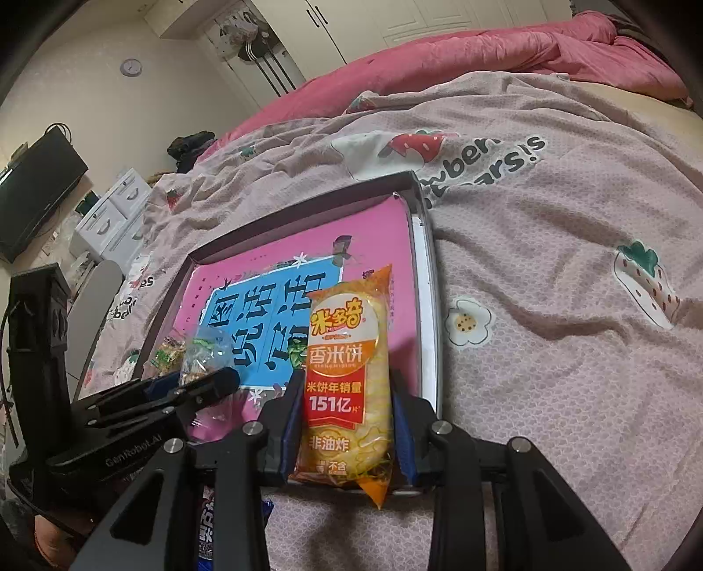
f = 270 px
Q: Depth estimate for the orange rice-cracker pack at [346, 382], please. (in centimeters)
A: 10.0 cm
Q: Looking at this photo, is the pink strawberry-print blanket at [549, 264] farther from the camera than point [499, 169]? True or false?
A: False
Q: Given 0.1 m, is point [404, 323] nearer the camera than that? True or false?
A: False
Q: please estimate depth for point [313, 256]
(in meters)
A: 0.236 m
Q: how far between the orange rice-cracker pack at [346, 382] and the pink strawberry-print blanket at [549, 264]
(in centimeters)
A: 13.9 cm
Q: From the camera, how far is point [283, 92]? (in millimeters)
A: 2347 mm
